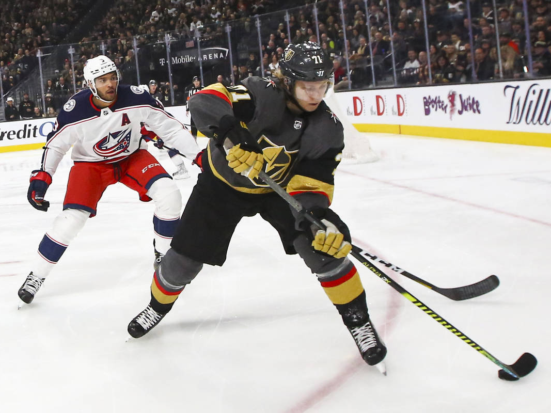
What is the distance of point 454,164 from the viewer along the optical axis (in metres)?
6.50

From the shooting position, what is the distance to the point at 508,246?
3.45 meters

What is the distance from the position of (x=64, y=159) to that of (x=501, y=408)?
29.9 feet

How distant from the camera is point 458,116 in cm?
838

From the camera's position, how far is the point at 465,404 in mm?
1842

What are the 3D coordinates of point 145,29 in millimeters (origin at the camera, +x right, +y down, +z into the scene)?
(-3119, -4268, 15915)

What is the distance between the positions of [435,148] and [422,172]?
1774 millimetres

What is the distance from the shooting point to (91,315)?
2.85 m

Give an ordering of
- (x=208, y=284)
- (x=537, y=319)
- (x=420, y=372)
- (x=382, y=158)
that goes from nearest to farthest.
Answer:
(x=420, y=372) → (x=537, y=319) → (x=208, y=284) → (x=382, y=158)

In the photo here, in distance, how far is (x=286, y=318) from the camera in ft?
8.67

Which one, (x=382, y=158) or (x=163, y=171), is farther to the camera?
(x=382, y=158)

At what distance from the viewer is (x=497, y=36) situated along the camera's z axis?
7.74 meters

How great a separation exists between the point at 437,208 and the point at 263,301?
6.75 ft

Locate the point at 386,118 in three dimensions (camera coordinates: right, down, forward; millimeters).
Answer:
(1697, -1345, 10097)

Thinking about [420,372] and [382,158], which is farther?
[382,158]

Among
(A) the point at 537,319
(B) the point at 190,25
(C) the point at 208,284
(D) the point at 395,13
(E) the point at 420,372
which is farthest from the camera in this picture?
(B) the point at 190,25

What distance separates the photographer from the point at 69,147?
3.19 meters

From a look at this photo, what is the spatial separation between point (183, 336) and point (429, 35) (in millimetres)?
7531

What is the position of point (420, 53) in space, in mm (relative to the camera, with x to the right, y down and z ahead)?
(2025, -2144, 9252)

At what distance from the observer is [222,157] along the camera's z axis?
7.24ft

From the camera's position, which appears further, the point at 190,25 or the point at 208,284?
the point at 190,25

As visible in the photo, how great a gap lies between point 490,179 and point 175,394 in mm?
4098

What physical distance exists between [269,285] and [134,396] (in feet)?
3.81
